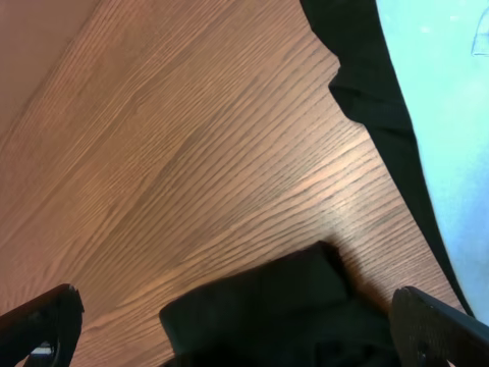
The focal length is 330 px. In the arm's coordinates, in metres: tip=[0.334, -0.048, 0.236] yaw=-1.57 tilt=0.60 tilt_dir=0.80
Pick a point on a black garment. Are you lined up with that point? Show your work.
Black garment: pixel (282, 316)
Spot straight below the gripper: (351, 214)
Gap right in the image ≈ -0.064 m
Gap up in the image ≈ -0.107 m
Image right, in the arm's axes = (cos(yaw), sin(yaw)) = (cos(-1.57), sin(-1.57)) = (0.001, -1.000)
Image up, in the arm's axes = (-sin(yaw), cos(yaw)) = (1.000, 0.001)
Move = gap right * image right + gap up * image up = -0.064 * (0.001, -1.000) + (-0.107) * (1.000, 0.001) = (-0.107, 0.064) m
Target = tip + move = (0.334, -0.048) + (-0.107, 0.064) = (0.227, 0.016) m
Length of the move = sqrt((-0.107)^2 + 0.064^2) = 0.125 m
Lined up (within 0.02 m)? 0.125 >= 0.02, so no
